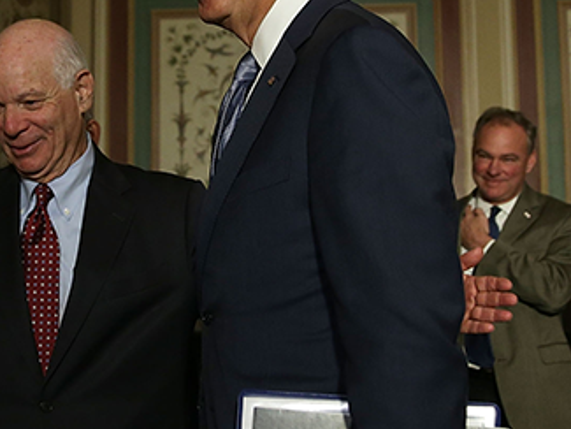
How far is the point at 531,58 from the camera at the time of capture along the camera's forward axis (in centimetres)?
644

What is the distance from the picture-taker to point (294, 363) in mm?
1367

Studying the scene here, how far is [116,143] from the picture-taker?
250 inches

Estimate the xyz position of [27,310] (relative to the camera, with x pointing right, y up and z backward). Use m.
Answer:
(-0.46, -0.17, -1.84)

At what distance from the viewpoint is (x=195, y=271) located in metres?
1.50

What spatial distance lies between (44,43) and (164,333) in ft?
1.95

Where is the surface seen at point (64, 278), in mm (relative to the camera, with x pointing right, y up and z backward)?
(-414, -120, -1923)

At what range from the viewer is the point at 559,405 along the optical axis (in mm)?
3089

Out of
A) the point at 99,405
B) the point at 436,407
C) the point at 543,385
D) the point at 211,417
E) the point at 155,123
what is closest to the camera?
the point at 436,407

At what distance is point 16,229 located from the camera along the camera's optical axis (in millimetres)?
1931

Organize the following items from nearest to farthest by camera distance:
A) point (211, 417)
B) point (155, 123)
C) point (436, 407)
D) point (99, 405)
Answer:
point (436, 407), point (211, 417), point (99, 405), point (155, 123)

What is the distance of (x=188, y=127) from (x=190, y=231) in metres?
4.44

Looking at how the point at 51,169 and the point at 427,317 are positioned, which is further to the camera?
the point at 51,169

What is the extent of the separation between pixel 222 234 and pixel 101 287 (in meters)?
0.51

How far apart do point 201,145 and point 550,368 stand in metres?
3.62

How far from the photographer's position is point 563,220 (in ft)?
10.8

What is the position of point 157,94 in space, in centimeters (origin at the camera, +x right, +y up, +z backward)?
(-80, 74, -641)

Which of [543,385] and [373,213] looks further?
[543,385]

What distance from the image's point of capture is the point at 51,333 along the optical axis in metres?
1.87

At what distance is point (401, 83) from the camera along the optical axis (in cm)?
131

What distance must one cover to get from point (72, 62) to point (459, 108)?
15.1 ft

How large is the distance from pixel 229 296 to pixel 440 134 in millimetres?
350

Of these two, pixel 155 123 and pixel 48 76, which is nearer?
pixel 48 76
